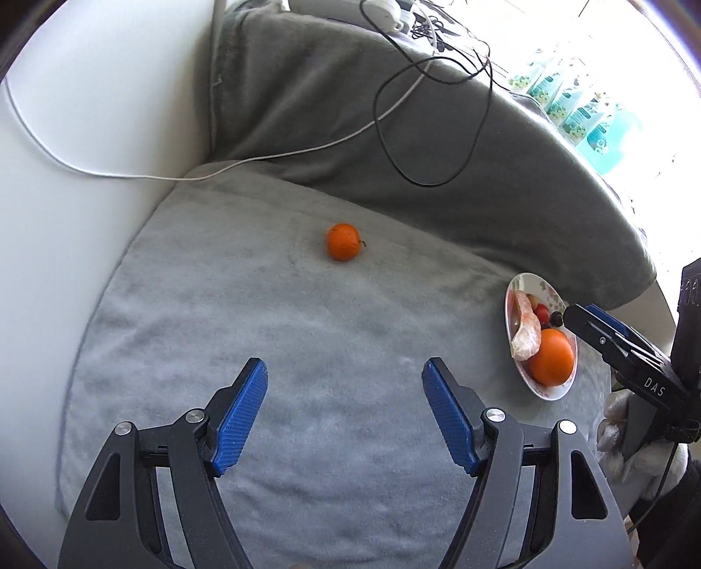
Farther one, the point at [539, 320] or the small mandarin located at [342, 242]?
the point at [539, 320]
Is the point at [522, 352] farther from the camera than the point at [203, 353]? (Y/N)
Y
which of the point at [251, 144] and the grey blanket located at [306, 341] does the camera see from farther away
the point at [251, 144]
